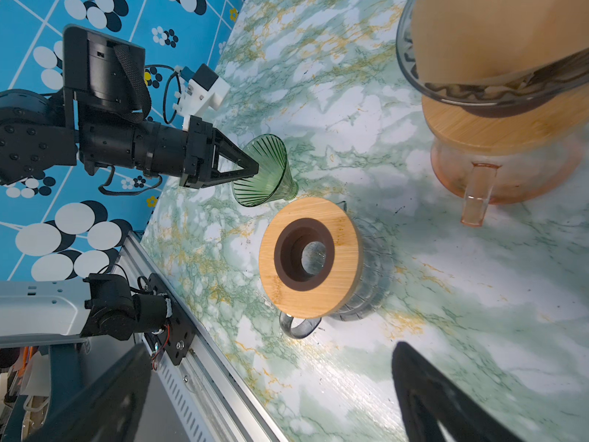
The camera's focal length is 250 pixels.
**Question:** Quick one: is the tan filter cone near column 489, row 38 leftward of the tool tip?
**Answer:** No

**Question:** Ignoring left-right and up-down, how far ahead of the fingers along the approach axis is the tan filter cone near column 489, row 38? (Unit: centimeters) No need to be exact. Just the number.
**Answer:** 13

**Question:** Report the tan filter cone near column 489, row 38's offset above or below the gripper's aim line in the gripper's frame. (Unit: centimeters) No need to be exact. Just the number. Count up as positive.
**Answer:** 11

